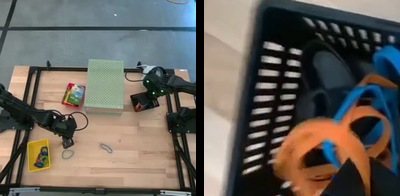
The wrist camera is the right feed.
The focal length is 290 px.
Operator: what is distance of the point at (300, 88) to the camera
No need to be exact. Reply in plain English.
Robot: The distance between the lens and the point at (300, 88) is 19 centimeters.
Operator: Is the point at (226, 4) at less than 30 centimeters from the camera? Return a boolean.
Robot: True
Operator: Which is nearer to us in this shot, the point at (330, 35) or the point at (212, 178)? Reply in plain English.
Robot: The nearer to the camera, of the point at (330, 35) and the point at (212, 178), is the point at (330, 35).
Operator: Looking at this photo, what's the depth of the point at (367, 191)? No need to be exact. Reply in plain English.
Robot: In camera coordinates, the point at (367, 191) has a depth of 8 centimeters.
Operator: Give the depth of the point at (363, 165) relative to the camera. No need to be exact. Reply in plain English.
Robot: Relative to the camera, the point at (363, 165) sits at a depth of 9 centimeters.
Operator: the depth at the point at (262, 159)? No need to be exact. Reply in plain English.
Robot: The point at (262, 159) is at a depth of 17 centimeters.
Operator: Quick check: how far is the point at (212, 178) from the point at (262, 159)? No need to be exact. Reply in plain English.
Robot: Taking depth into account, the point at (212, 178) and the point at (262, 159) are 7 centimeters apart.
